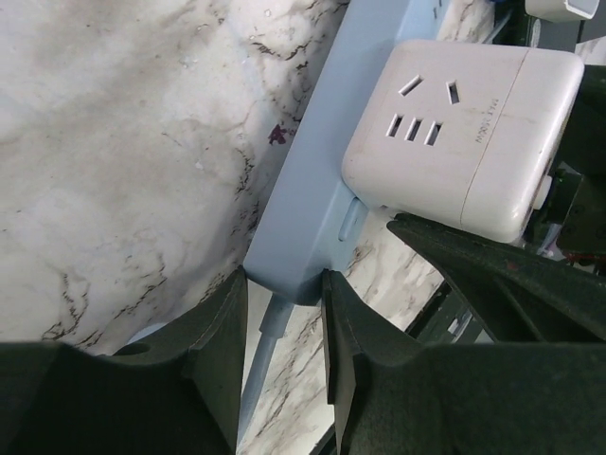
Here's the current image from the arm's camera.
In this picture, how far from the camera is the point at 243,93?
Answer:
5.8 inches
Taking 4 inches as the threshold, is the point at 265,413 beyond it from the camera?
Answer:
yep
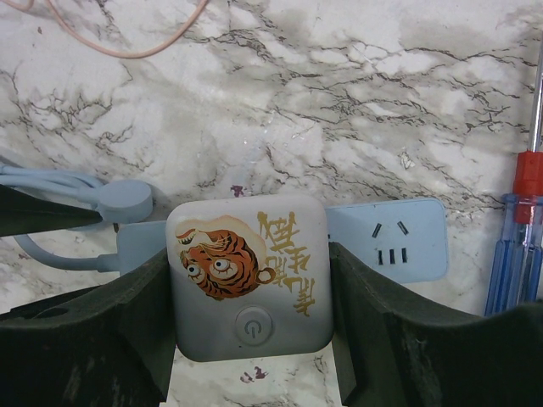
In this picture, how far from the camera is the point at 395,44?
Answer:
8.3 inches
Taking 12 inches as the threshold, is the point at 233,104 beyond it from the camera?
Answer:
nope
